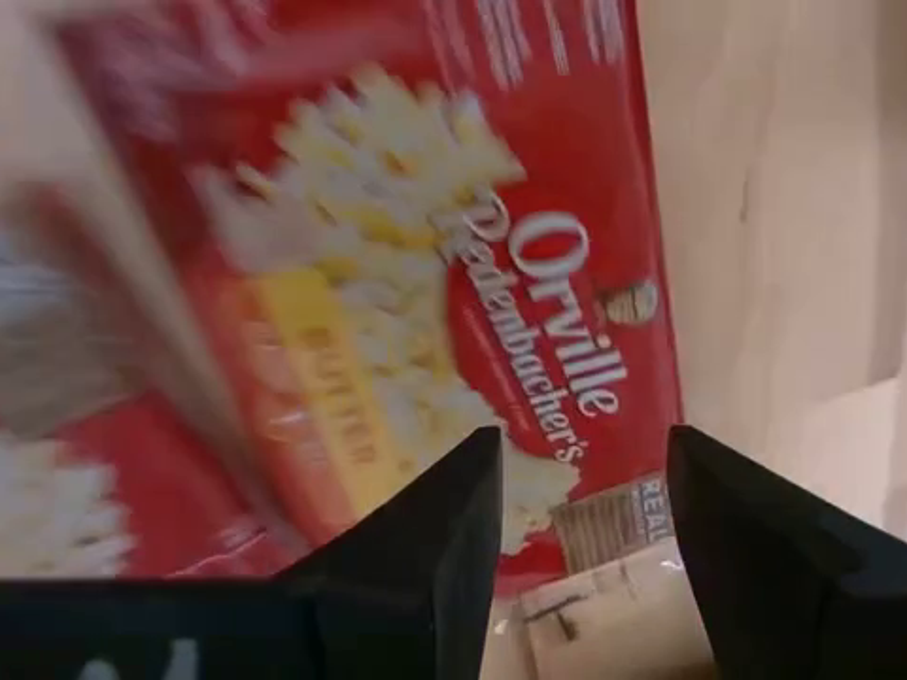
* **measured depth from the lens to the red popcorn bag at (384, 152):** 123 mm
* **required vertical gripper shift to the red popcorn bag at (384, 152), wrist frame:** Up by 48 mm
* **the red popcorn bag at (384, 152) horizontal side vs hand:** Left
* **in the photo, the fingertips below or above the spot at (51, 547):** Above
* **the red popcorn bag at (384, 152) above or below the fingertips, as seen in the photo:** Above
